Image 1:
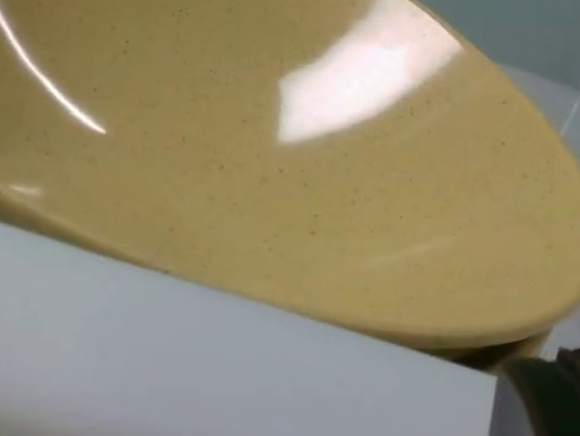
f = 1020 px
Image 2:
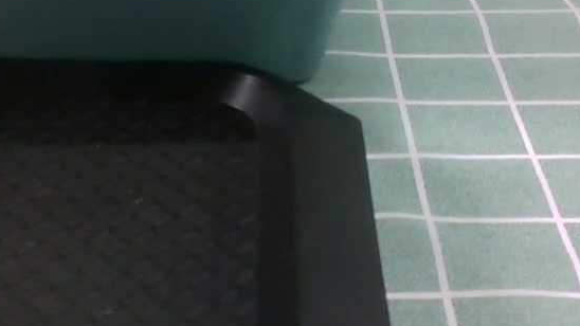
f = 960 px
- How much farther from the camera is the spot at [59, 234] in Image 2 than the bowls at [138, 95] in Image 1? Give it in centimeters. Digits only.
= 4.4
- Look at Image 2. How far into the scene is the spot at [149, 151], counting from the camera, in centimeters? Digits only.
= 37.3
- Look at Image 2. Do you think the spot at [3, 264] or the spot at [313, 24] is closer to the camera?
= spot at [3, 264]
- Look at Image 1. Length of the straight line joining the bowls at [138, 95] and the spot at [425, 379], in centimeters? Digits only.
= 18.1
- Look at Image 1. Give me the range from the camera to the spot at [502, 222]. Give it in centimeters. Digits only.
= 23.5
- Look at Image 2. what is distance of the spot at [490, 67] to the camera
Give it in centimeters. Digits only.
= 43.5
